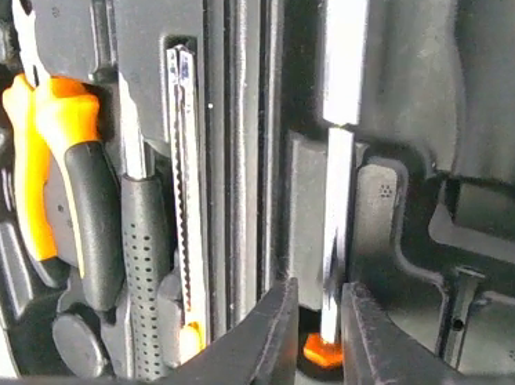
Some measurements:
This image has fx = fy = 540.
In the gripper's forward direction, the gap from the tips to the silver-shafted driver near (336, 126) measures 24 millimeters.
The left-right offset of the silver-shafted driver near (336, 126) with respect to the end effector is 4 millimeters to the right.
